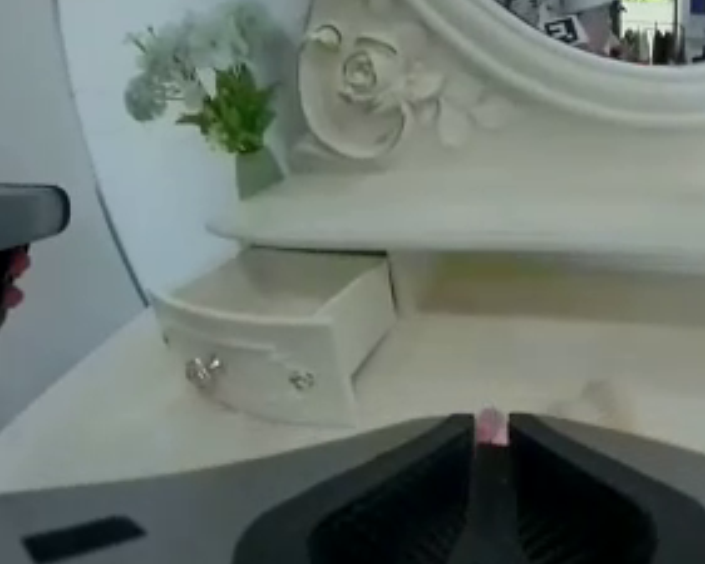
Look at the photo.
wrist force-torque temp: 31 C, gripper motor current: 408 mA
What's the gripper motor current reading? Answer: The gripper motor current is 408 mA.
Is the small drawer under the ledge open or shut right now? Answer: The small drawer is open.
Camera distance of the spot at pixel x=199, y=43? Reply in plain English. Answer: Somewhere near 28.5 cm.
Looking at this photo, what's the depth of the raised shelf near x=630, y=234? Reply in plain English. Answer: I'd say 17.9 cm.
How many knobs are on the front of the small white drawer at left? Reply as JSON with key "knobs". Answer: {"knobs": 2}
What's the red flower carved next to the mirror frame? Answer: It's not red, the carved rose is white.
